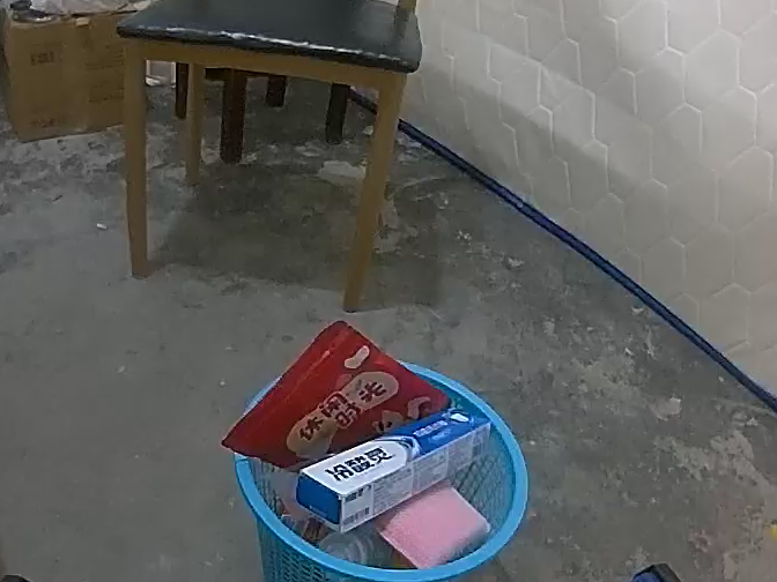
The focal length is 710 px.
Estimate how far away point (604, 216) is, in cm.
128.4
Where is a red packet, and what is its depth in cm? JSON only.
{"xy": [327, 392], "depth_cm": 57.4}
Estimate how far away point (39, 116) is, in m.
1.426
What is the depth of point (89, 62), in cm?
138.4
